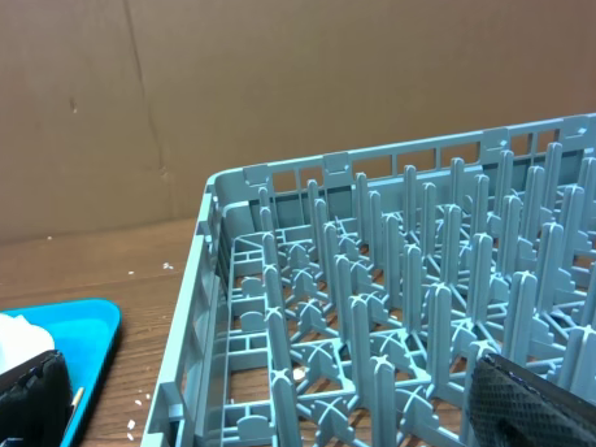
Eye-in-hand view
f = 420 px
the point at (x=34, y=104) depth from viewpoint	22 inches
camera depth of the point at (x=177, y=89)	22 inches
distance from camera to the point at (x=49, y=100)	22 inches
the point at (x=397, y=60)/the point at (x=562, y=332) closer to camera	the point at (x=562, y=332)
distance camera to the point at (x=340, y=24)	21 inches
